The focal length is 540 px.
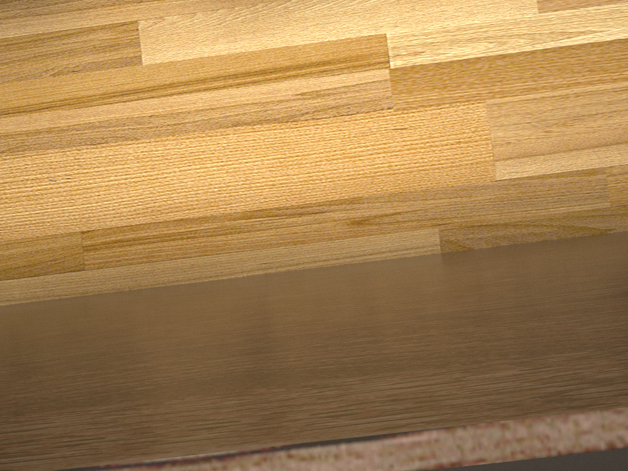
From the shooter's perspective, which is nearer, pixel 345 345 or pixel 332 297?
pixel 345 345

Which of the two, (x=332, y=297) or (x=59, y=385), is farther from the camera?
(x=332, y=297)

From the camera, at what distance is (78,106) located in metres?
1.27

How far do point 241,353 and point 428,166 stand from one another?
34.0 inches

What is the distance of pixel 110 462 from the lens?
28 cm

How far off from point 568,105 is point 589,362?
104cm

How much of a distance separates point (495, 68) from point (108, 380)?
1.10 m

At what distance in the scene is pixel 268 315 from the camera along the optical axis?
2.19 feet

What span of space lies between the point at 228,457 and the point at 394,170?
1028 millimetres

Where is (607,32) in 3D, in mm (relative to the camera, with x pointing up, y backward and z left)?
(410, -1239, -669)

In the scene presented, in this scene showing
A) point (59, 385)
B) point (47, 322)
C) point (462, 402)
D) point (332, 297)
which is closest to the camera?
point (462, 402)

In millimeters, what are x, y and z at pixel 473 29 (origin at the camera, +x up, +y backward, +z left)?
(420, -1247, -365)

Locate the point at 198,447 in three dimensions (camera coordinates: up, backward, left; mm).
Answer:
(-121, -281, 60)

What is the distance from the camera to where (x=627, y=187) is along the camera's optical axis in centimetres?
123

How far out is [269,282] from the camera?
1.06m

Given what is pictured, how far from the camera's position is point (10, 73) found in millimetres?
1277

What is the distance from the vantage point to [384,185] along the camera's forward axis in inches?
49.2

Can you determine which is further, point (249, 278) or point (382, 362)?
point (249, 278)

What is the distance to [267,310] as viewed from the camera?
0.71 metres

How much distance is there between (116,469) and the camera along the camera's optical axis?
27 centimetres

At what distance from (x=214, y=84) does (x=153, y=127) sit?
0.57 ft

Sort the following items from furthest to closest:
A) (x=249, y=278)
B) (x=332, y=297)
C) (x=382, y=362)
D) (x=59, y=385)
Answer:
(x=249, y=278), (x=332, y=297), (x=59, y=385), (x=382, y=362)

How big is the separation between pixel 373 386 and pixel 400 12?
1.08 metres
